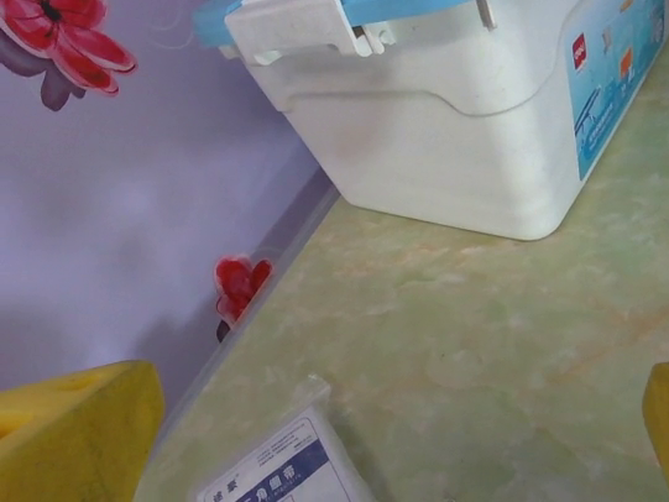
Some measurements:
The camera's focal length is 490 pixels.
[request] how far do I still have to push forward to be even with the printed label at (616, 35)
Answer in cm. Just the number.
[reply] 24.8
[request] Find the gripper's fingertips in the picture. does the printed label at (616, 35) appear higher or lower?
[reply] Higher
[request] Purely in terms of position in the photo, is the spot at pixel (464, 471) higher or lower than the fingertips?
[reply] Lower
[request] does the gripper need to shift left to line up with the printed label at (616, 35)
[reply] No
